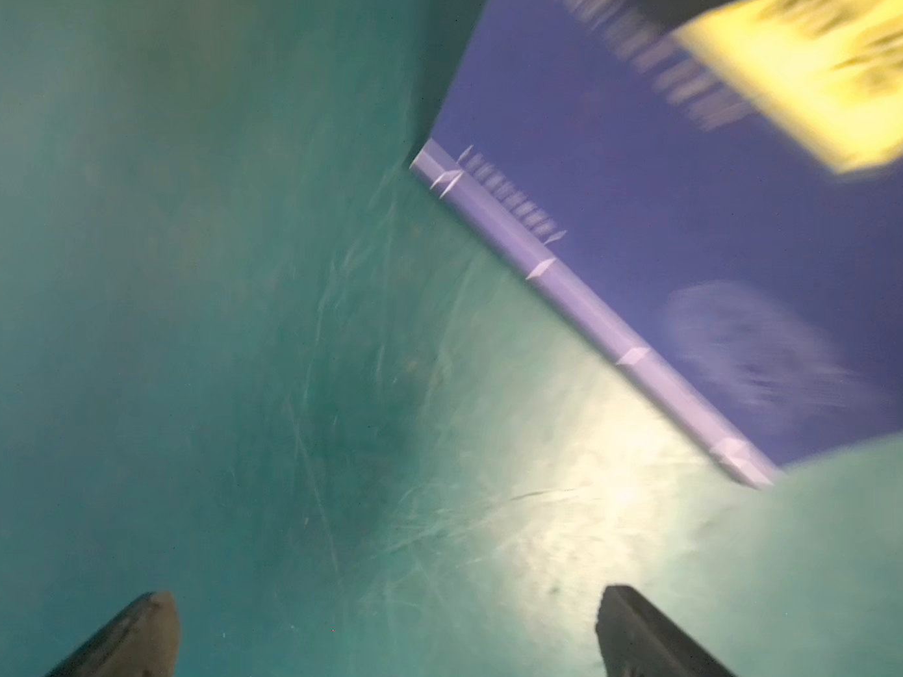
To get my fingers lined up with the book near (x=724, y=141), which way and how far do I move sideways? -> Looks like 0.077 meters right.
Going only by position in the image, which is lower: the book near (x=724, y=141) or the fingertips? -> In the image, the fingertips appear lower than the book near (x=724, y=141).
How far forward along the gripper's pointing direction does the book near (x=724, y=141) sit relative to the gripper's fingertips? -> Roughly 0.046 meters.
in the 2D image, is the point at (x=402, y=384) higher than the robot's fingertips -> Yes.
